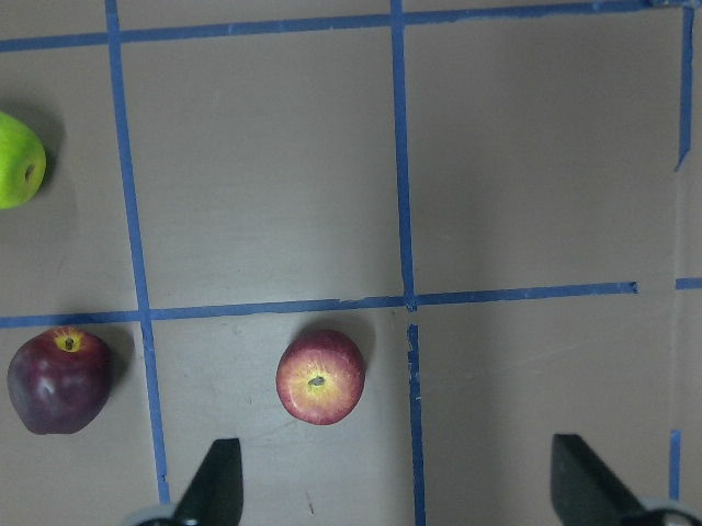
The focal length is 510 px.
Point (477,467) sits 18.7 inches from the camera.
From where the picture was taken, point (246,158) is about 17.4 inches away.
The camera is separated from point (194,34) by 16.8 inches.
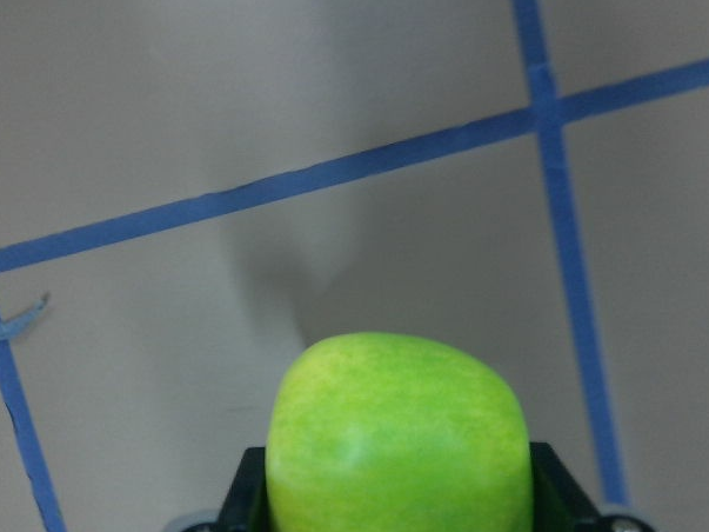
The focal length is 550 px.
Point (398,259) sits 8.6 inches from the camera.
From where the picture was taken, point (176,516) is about 9.2 inches away.
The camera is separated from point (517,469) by 5.9 inches.
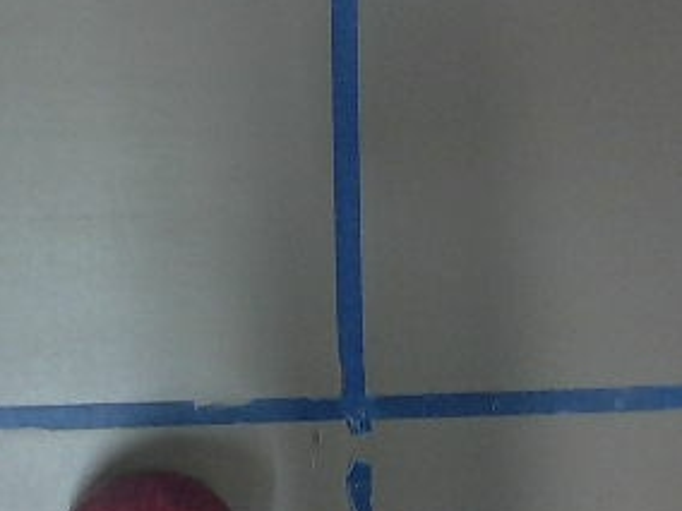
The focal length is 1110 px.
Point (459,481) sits 17.7 inches from the camera.
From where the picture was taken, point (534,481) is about 17.8 inches away.
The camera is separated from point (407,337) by 17.3 inches.
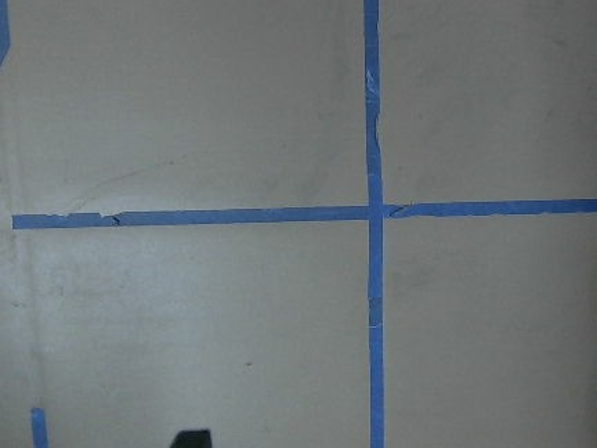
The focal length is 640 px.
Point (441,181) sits 17.4 inches from the camera.
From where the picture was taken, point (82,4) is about 16.8 inches away.
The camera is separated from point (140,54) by 17.0 inches.
